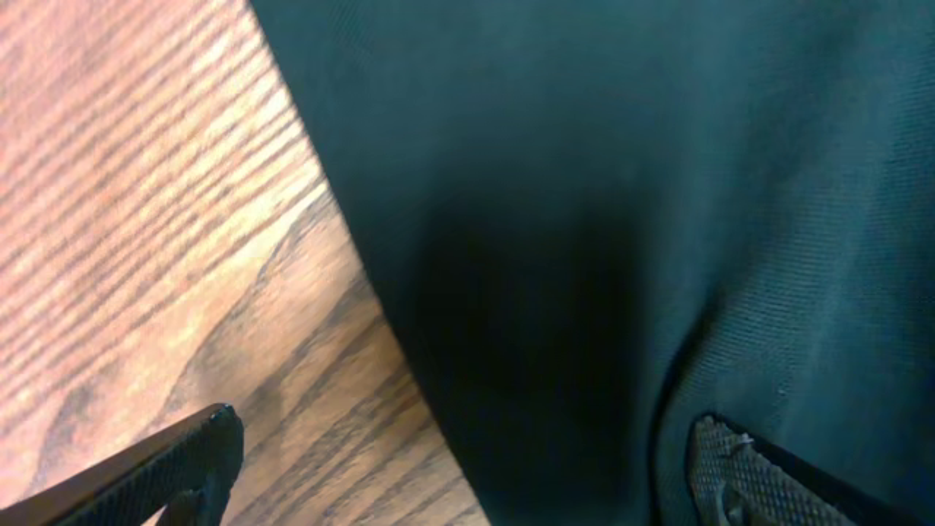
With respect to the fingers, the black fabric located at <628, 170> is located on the right.
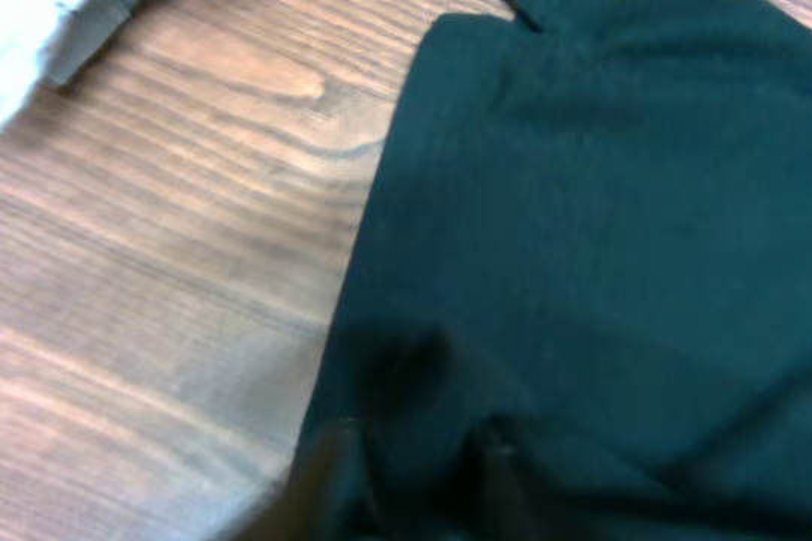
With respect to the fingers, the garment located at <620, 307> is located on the right.
